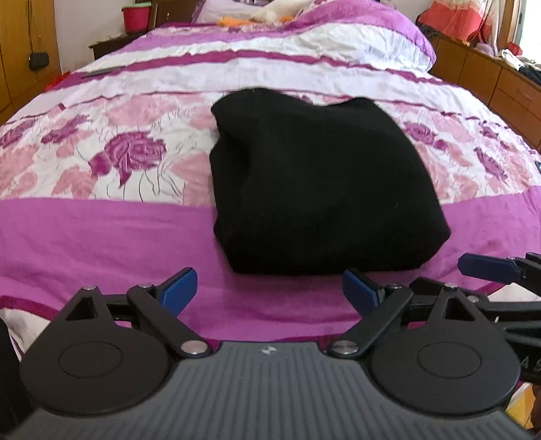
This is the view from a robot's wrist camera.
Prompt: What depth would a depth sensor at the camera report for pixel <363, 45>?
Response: about 28.2 inches

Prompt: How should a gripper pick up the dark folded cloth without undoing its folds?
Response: It should pinch through all the folded layers together and lift slowly, keeping the cloth level or supported from below.

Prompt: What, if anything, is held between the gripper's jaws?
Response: Nothing is held; the gripper's jaws are open and empty.

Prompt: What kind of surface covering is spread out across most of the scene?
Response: It is a floral and striped fabric cover in pink, purple and white, like a bedspread.

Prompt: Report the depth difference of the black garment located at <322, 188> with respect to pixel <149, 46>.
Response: about -27.8 inches

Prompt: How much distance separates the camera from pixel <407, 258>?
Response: about 7.3 inches

